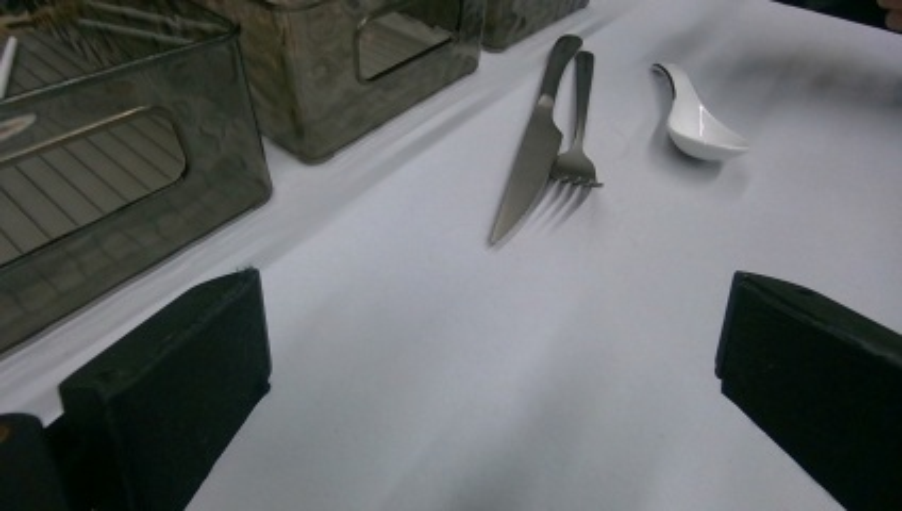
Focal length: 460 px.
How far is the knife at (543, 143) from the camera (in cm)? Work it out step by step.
Real span ~ 1.9 cm
Opposite edges: (525, 137), (557, 148)
Span in the image = sqrt((557 - 525)**2 + (148 - 137)**2) = 34 px
Depth = focal length * real span / span in the image = 460 * 1.9 / 34 = 25.7 cm
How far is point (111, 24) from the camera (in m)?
0.248
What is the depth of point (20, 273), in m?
0.147
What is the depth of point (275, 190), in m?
0.222
